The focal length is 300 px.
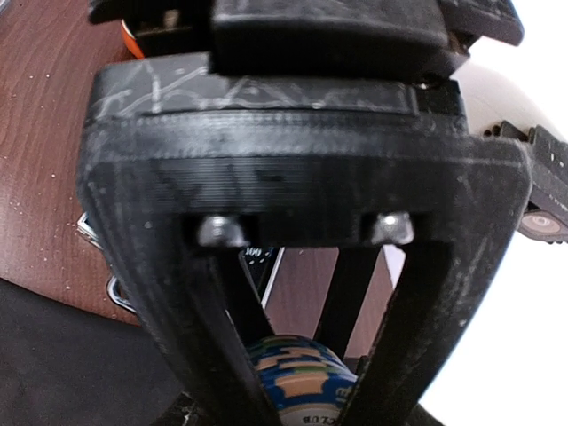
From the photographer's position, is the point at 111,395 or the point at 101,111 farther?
the point at 111,395

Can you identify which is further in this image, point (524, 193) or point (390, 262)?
point (390, 262)

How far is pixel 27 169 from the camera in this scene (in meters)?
0.225

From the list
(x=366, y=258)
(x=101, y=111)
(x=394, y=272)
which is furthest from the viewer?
(x=394, y=272)

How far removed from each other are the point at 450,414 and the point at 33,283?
24.71 inches

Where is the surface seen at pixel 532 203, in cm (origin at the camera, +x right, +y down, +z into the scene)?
(7.9, -0.2, 7.6)

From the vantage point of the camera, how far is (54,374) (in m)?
0.181

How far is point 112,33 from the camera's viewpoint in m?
0.341

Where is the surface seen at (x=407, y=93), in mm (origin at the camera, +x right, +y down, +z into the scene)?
(17, -16, 38)

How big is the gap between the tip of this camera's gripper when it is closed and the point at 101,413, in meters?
0.235

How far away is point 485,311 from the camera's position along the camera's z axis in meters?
0.394

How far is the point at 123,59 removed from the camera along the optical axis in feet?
1.120

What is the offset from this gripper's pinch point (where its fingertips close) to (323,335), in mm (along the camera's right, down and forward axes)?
(10, -13, 3)

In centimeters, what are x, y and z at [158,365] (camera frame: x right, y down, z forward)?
(-12.4, 14.8, 24.5)

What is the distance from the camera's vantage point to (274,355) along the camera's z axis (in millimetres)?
74

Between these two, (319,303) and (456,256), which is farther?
(319,303)

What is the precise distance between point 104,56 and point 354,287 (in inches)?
16.88

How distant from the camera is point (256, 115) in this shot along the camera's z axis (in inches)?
1.39

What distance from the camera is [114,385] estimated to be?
8.34 inches

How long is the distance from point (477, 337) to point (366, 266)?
462 mm

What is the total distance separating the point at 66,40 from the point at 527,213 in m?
0.498

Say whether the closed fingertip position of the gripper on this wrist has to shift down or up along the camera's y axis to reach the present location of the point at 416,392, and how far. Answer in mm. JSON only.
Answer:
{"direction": "up", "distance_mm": 19}

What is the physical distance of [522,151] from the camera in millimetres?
36

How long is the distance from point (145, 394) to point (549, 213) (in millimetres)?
319

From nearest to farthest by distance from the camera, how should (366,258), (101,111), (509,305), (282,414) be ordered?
(101,111) < (282,414) < (366,258) < (509,305)

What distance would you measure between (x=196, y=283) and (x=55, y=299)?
0.273 m

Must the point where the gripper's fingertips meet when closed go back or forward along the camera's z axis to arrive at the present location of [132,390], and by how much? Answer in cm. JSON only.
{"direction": "forward", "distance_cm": 12.8}
